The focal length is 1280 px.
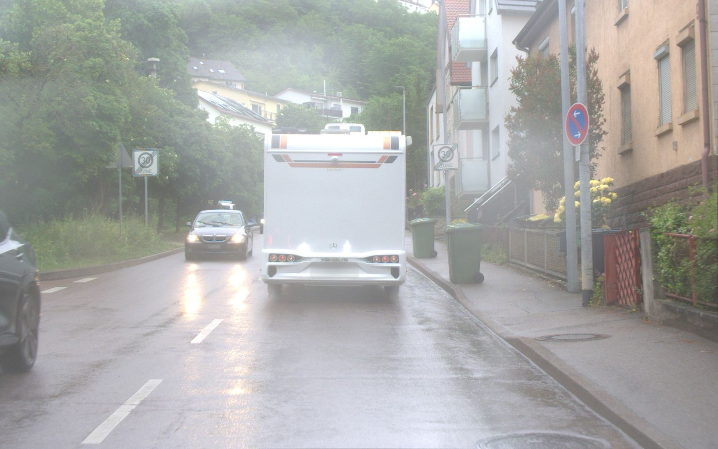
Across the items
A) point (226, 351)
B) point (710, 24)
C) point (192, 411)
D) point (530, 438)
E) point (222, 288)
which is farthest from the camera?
point (222, 288)

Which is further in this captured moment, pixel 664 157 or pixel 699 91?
pixel 664 157

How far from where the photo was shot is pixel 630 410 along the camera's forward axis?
29.3ft

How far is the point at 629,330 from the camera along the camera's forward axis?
14065mm

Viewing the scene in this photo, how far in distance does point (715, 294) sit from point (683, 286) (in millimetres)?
1309

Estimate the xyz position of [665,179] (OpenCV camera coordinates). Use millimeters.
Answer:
(5809, -768, 24126)

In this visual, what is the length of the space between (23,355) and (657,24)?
16.6 meters

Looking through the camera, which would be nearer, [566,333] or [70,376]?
[70,376]

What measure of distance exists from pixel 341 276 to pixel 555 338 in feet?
20.3

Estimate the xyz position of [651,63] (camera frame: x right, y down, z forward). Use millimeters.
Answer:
(5854, -3071, 25393)

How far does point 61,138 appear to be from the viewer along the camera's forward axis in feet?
100

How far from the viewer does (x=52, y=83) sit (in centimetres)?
3075

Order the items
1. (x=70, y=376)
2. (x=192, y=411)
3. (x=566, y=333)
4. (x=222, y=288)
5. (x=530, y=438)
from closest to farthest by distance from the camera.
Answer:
(x=530, y=438), (x=192, y=411), (x=70, y=376), (x=566, y=333), (x=222, y=288)

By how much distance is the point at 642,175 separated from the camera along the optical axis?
2629 centimetres

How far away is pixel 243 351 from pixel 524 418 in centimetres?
496

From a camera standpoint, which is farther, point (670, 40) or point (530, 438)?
point (670, 40)

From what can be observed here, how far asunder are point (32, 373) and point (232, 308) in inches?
288

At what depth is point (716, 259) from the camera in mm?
12818

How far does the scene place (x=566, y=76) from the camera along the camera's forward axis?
24865 millimetres

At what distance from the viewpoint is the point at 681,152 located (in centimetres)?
2313

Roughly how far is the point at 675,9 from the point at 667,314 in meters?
10.5

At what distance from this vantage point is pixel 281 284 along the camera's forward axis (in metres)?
19.3

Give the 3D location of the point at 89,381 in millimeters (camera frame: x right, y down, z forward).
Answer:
(-2301, 1382, 11043)
